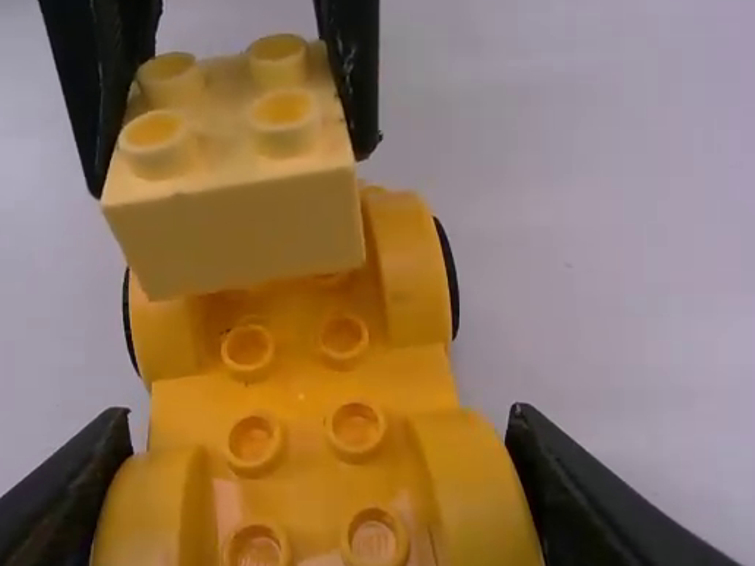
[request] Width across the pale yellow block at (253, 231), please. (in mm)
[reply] Maybe 32 mm.
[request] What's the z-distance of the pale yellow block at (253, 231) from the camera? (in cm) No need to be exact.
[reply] Roughly 8 cm.
